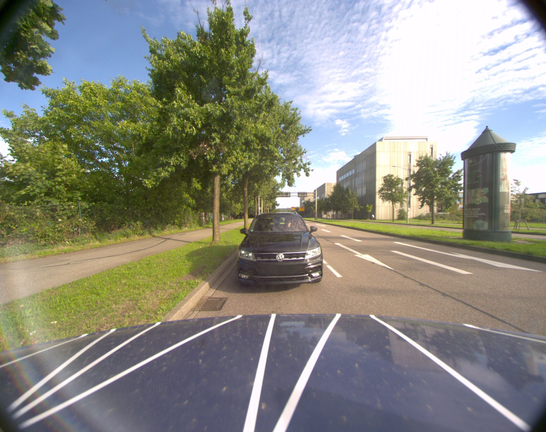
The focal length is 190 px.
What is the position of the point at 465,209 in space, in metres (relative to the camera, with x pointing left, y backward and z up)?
(-9.72, -9.76, 0.43)

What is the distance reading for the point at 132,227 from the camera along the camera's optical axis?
35.1ft

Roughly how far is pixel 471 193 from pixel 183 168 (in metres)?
12.9

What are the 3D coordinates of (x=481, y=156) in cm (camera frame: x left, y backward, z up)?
(-943, -870, 280)

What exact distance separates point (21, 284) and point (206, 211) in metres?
19.9

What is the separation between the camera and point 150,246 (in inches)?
372

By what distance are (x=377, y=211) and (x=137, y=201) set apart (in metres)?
60.2

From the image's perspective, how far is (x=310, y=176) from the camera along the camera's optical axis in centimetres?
1627

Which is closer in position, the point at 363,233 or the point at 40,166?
the point at 40,166

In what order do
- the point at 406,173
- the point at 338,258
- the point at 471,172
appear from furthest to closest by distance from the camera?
1. the point at 406,173
2. the point at 471,172
3. the point at 338,258

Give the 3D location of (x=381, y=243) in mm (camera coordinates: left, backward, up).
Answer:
(-5709, -10229, -1374)

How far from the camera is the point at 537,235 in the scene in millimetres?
15840

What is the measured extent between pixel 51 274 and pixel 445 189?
35198 millimetres

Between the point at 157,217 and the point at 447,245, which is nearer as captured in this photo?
the point at 447,245

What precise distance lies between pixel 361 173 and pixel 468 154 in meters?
64.1

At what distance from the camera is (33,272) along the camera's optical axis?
16.7 feet

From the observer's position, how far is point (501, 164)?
8.43 meters

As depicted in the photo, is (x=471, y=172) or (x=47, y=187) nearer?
(x=47, y=187)

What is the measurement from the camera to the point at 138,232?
10952 mm

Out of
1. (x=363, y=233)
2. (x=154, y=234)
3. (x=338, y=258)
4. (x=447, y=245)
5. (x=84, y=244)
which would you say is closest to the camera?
(x=338, y=258)

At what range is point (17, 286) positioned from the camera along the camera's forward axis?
416 centimetres

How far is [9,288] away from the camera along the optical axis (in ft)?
13.1

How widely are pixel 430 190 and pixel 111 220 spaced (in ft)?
114
